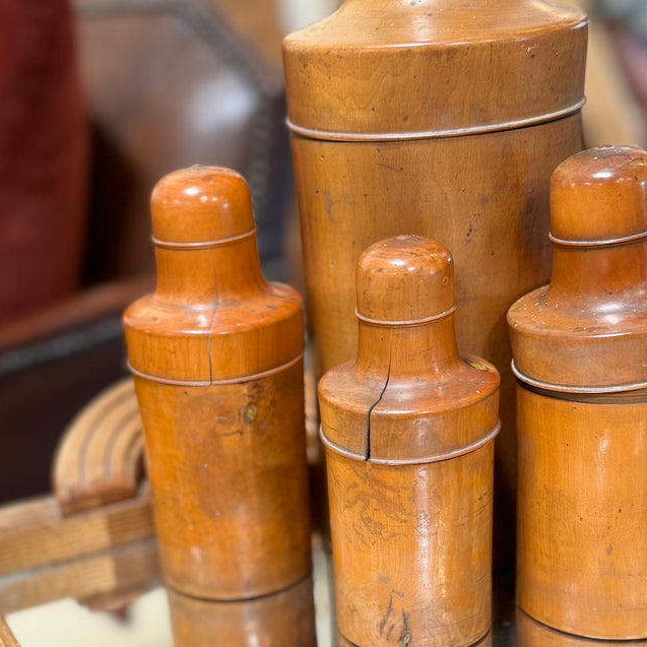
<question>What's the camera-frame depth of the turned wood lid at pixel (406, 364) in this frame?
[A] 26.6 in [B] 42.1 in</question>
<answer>A</answer>
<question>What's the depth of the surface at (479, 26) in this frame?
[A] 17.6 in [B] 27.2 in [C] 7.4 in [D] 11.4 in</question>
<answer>B</answer>
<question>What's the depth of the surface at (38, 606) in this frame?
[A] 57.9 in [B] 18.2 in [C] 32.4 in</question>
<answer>C</answer>
